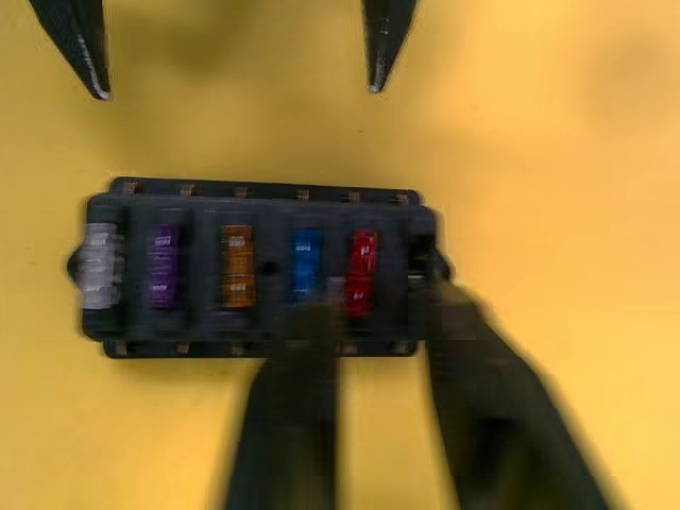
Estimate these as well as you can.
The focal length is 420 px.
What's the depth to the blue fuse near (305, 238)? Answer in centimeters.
about 11.1cm
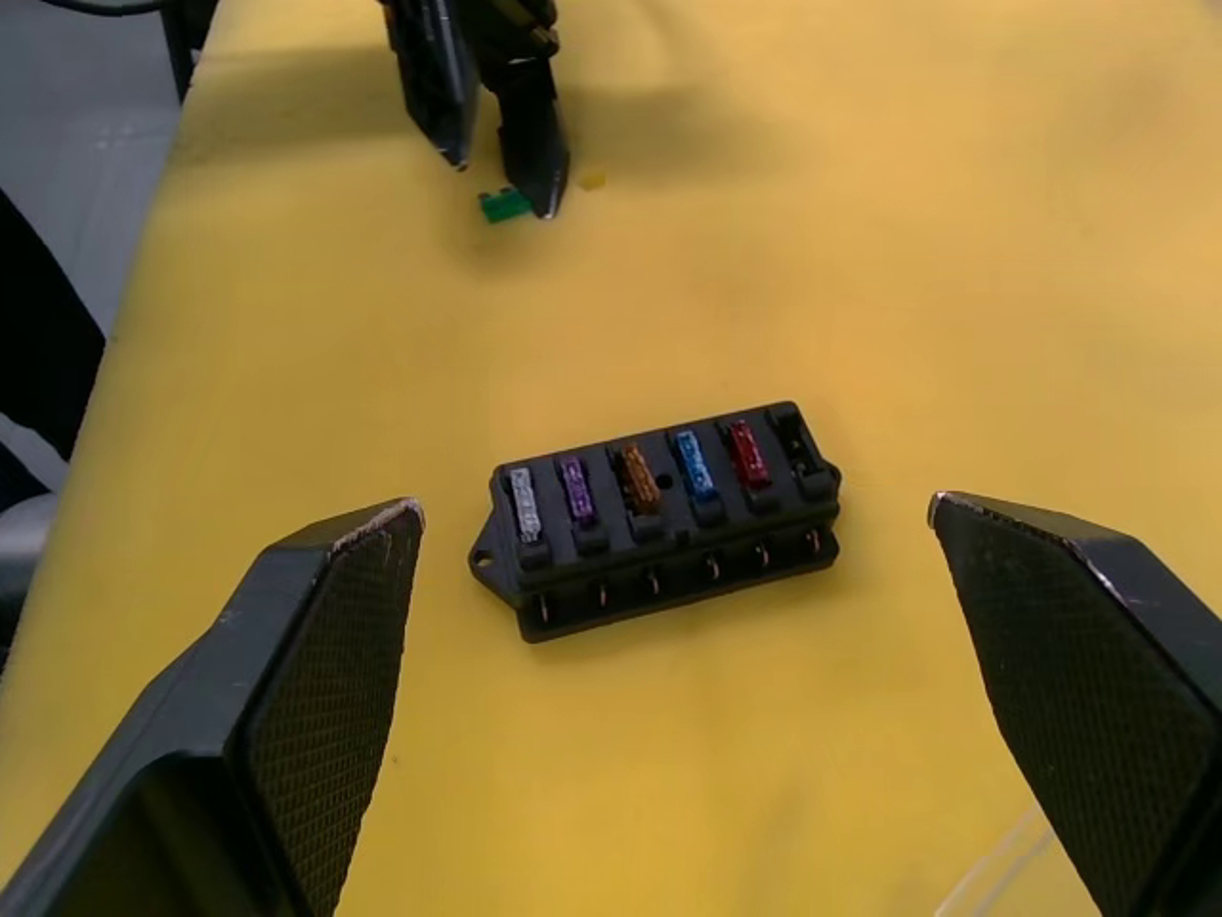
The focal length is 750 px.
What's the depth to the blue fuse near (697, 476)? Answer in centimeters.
about 19.6cm
